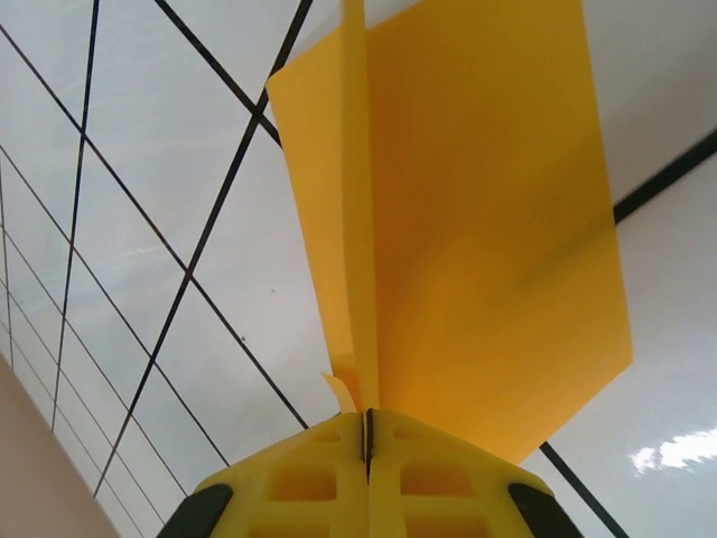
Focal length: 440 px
Compare the depth of the folded orange-yellow paper sheet near [482, 224] and the surface at [281, 176]; which is closer to the camera?
Answer: The folded orange-yellow paper sheet near [482, 224] is closer.
What's farther from the viewpoint: the surface at [44, 210] or the surface at [334, 99]?
Answer: The surface at [44, 210] is deeper.
Is the surface at [160, 139] in excess of 450 mm from the lens? (yes/no)
Answer: No
How far into the scene is the surface at [390, 484], counting from the camera (millimetres)?
Answer: I'd say 63 mm.
In three-dimensional space, how far apart are the surface at [281, 176] and the folded orange-yellow paper sheet near [482, 224] (millimetres)?
Answer: 76 mm or so.
How far would I have to move to get from the surface at [441, 62] to the surface at [390, 484] in a straight line (millimetres)?
Answer: 96 mm or so.
